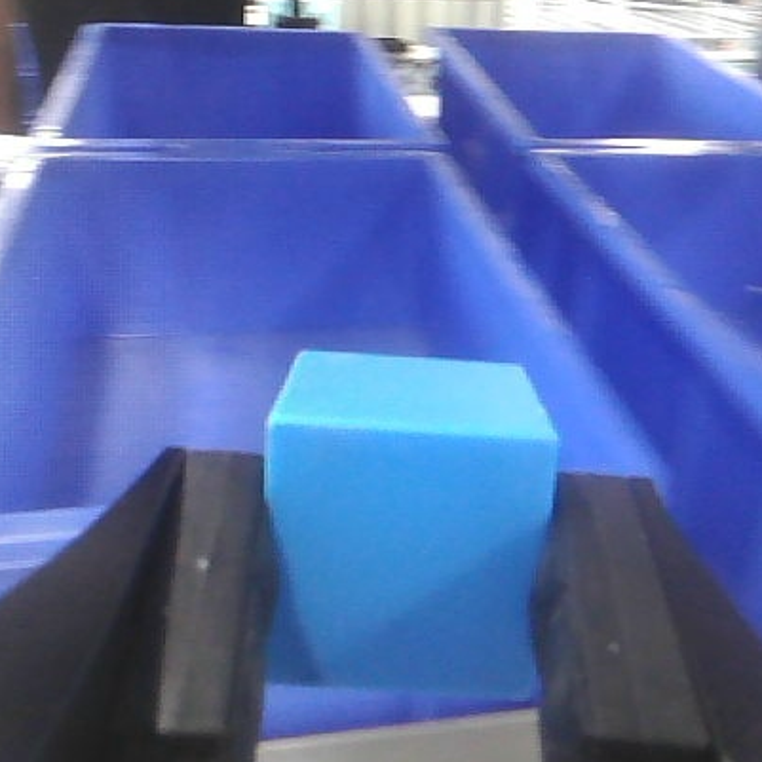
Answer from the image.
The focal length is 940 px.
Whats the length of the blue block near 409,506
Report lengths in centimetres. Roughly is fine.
5 cm.
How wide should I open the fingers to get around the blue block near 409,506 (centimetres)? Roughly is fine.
3 cm.
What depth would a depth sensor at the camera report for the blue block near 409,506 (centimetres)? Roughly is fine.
11 cm.
